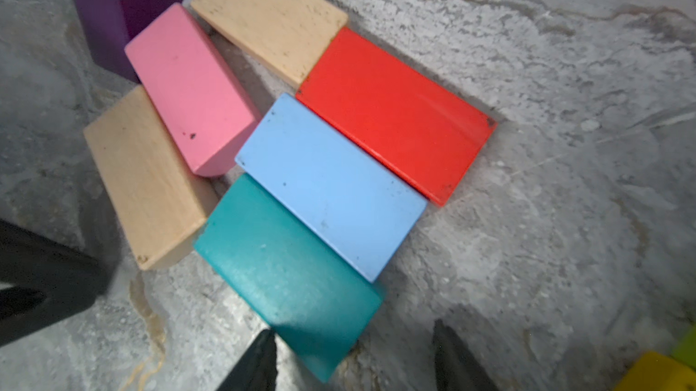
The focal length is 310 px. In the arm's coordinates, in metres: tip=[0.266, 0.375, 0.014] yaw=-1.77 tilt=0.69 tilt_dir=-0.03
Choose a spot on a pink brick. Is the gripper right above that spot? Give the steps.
Pink brick: at (190, 93)
Going straight down, the gripper lands at: (359, 347)
Gap right in the picture ≈ -0.061 m
Gap up in the picture ≈ 0.078 m
Picture right, in the arm's axes = (cos(yaw), sin(yaw)) = (cos(-1.77), sin(-1.77)) = (-0.198, -0.980)
Picture up, in the arm's axes = (-sin(yaw), cos(yaw)) = (0.980, -0.198)
Move = gap right · picture right + gap up · picture up = -0.061 · (-0.198, -0.980) + 0.078 · (0.980, -0.198) = (0.089, 0.044) m
New position = tip + move = (0.266, 0.375) + (0.089, 0.044) = (0.355, 0.419) m
Length of the move = √(0.089² + 0.044²) = 0.099 m
Lined up (within 0.02 m)? 0.099 ≥ 0.02, so no
